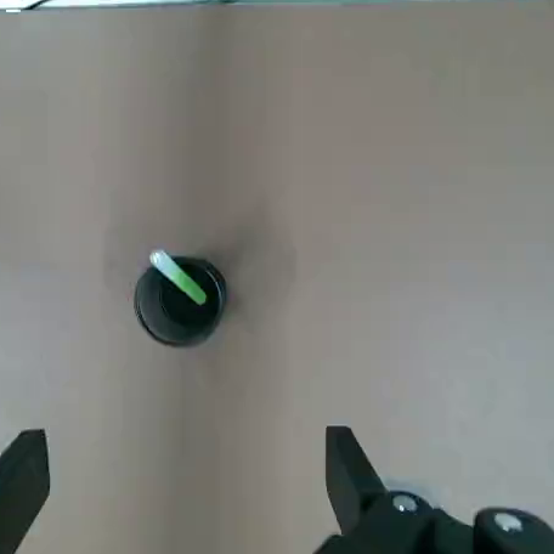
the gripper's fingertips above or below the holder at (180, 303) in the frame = below
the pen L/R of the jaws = left
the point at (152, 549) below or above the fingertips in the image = below
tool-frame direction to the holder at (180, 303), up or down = down
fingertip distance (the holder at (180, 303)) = 38.4 cm
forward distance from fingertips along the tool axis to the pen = 30.6 cm
